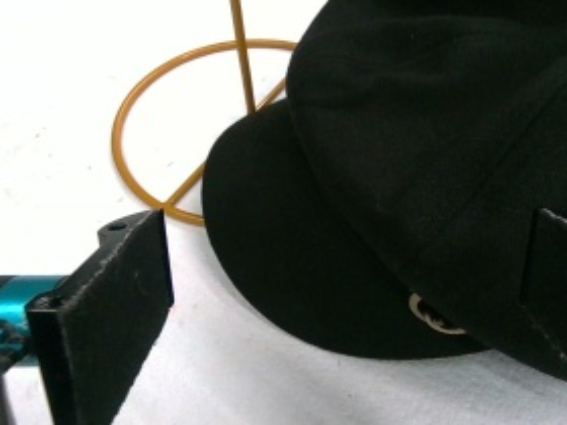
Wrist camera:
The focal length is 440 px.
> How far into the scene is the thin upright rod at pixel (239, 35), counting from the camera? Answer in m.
0.22 m.
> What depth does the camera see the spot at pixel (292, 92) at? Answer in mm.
It's about 178 mm away.
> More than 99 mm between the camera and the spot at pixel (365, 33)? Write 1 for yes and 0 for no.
1
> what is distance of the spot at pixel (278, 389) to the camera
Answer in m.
The depth is 0.17 m.
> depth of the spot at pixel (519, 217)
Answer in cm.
It's roughly 13 cm from the lens.
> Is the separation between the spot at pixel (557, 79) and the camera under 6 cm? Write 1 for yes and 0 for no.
0
